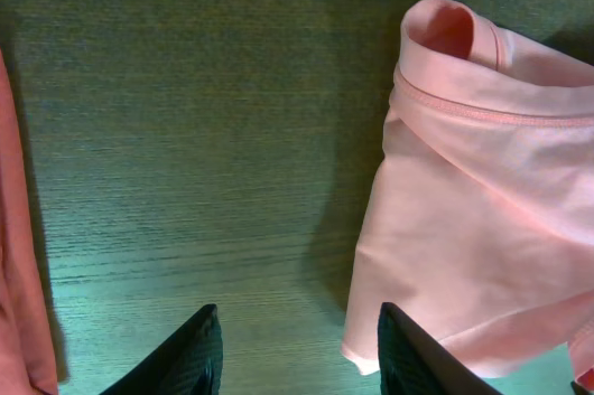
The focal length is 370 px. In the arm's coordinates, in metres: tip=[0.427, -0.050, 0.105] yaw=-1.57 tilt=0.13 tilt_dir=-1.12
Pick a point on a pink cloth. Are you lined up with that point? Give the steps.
Pink cloth: pixel (509, 245)
Spot straight below the gripper: (277, 175)
Error right in the image ≈ 0.110 m
Error up in the image ≈ -0.023 m
Image right, in the arm's axes = (cos(yaw), sin(yaw)) = (cos(-1.57), sin(-1.57)) = (0.001, -1.000)
Image up, in the arm's axes = (-sin(yaw), cos(yaw)) = (1.000, 0.001)
Move = error right × image right + error up × image up = 0.110 × (0.001, -1.000) + (-0.023) × (1.000, 0.001) = (-0.023, -0.110) m
Goal = tip + move = (0.427, -0.050) + (-0.023, -0.110) = (0.404, -0.160) m
Distance to move = √((-0.023)² + (-0.110)²) = 0.112 m
Lined up (within 0.02 m)? 0.112 ≥ 0.02, so no
